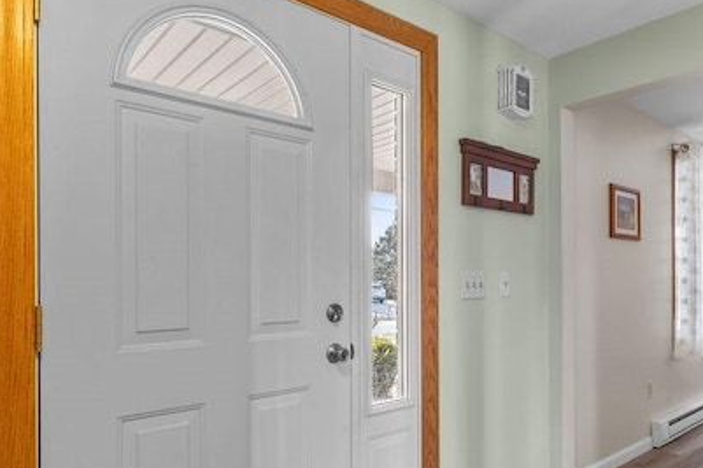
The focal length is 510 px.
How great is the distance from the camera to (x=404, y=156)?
6.81ft

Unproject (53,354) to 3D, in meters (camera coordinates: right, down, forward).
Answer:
(-0.74, 0.31, 1.31)

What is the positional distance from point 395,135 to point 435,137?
19 cm

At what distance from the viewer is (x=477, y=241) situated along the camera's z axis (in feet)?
7.60

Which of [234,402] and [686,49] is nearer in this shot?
[234,402]

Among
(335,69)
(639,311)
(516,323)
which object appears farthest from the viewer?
(639,311)

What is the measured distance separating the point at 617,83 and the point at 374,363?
177cm

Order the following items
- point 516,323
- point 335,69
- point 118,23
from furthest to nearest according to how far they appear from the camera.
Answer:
point 516,323
point 335,69
point 118,23

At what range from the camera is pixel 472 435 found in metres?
2.22

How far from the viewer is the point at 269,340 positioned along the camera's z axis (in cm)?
165

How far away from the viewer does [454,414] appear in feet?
7.11

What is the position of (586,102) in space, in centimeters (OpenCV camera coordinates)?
(119, -66, 258)

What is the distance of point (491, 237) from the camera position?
2.38 m

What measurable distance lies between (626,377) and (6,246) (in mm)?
3363

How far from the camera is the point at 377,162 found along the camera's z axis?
6.60ft

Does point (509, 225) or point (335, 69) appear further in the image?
point (509, 225)

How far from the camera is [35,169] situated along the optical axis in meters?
1.33

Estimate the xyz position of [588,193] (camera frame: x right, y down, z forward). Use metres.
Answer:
(1.42, -0.24, 2.99)

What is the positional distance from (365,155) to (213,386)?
973 mm

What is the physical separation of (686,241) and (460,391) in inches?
104

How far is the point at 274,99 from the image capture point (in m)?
1.74

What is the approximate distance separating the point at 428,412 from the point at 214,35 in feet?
5.18

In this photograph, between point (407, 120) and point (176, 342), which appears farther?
point (407, 120)
